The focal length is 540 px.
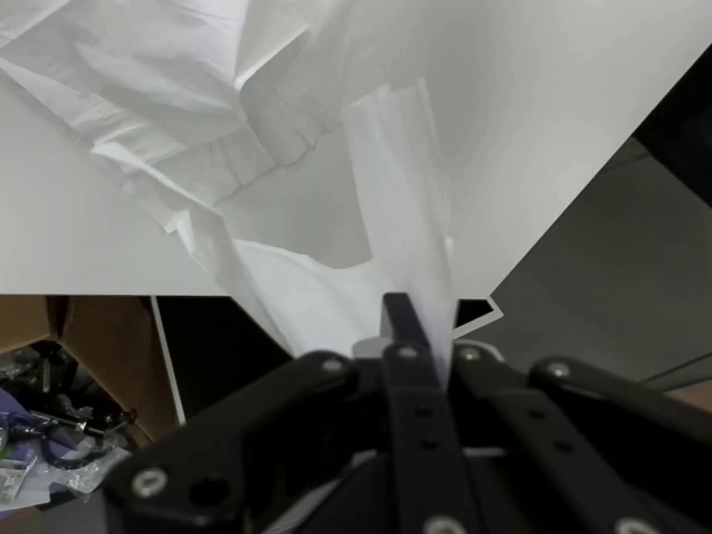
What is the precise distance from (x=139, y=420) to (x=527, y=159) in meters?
0.82

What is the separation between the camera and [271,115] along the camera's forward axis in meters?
0.38

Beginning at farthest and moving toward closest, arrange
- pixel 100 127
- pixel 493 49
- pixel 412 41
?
pixel 493 49 → pixel 412 41 → pixel 100 127

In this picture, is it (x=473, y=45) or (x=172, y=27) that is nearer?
(x=172, y=27)

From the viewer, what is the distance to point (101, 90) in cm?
31.4

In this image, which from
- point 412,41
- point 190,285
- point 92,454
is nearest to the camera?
point 412,41

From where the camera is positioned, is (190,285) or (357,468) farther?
(190,285)

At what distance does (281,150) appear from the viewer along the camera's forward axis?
1.321 feet

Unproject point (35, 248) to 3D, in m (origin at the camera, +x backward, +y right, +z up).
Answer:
(-0.376, -0.231, 0.014)

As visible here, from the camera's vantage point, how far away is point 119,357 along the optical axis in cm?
99.7

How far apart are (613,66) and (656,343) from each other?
1094mm

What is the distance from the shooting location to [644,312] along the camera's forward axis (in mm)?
1357

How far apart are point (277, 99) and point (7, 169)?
178mm

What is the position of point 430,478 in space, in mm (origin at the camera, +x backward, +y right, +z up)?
(-80, 11, -31)

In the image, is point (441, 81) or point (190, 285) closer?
point (441, 81)

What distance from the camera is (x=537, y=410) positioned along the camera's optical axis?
0.333 feet

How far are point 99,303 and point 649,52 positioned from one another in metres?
0.92

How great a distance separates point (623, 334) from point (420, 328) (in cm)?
135.9

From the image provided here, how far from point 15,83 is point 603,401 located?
0.33 meters

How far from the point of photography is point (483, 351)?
0.432 ft

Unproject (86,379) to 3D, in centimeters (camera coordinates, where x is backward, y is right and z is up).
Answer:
(-97.3, -50.1, -20.9)

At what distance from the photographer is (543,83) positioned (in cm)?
46.4

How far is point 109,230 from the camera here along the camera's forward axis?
0.39m
